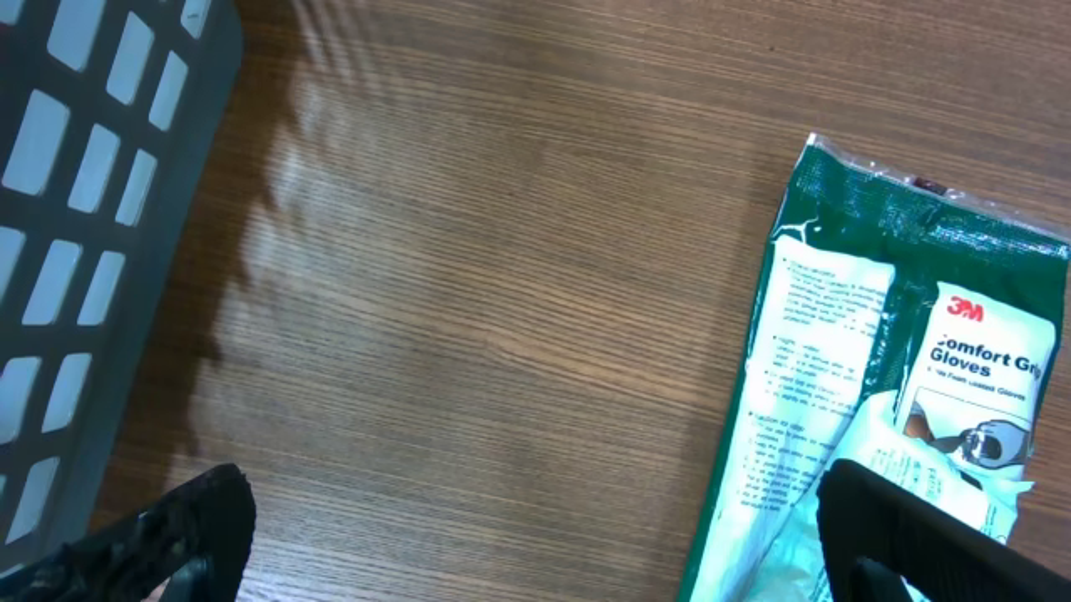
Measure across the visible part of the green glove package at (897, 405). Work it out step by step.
True size: about 12.8 cm
Edges: (741, 366), (1030, 439)
Size in the image = sqrt((1030 - 741)^2 + (439 - 366)^2) = 298 px
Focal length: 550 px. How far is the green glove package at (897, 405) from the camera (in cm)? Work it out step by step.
Distance from the camera = focal length * true size / size in the image = 550 * 12.8 / 298 = 23.6 cm
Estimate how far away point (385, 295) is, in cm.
24.0
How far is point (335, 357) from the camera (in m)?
0.24
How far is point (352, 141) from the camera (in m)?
0.24
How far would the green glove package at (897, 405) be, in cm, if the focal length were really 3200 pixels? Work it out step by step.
Distance from the camera = focal length * true size / size in the image = 3200 * 12.8 / 298 = 137.4 cm
